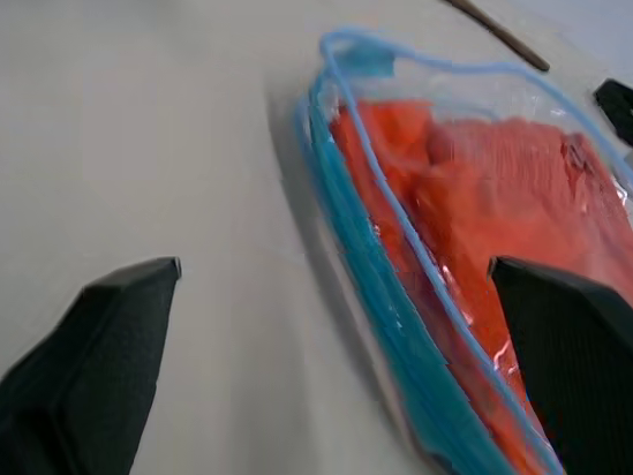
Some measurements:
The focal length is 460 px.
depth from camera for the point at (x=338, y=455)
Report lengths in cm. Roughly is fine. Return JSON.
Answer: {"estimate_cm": 15}
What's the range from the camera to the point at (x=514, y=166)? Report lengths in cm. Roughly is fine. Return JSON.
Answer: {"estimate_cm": 25}
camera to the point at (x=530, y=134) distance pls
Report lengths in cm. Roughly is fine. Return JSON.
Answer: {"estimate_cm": 27}
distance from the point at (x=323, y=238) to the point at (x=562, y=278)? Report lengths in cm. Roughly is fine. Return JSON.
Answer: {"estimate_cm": 13}
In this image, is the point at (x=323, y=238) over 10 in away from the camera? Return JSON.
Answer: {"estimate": false}
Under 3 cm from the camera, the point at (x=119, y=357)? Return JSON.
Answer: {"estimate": false}
